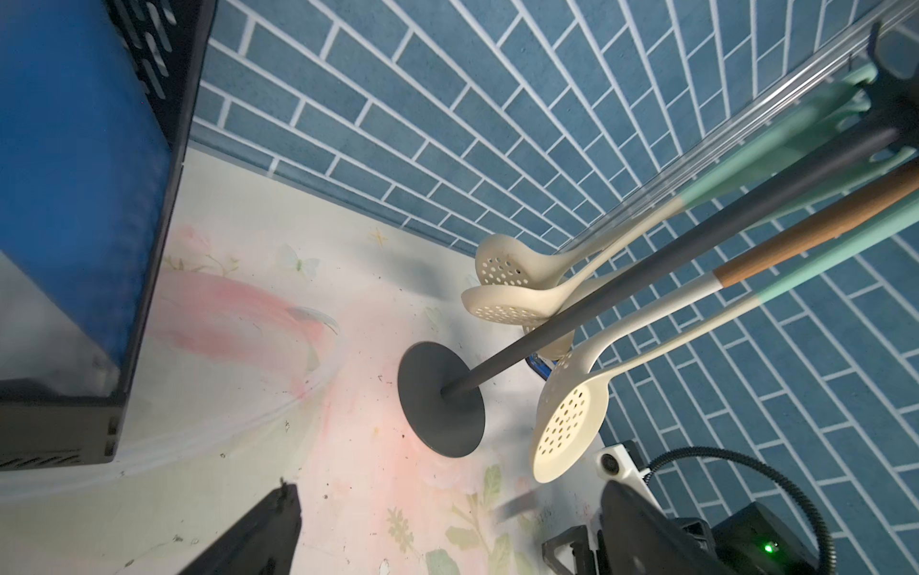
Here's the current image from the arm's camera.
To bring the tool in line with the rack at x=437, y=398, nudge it left.
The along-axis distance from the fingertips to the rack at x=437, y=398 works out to 24.2 cm.
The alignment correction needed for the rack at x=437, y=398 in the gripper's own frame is 1.4 cm to the left and 18.3 cm down.
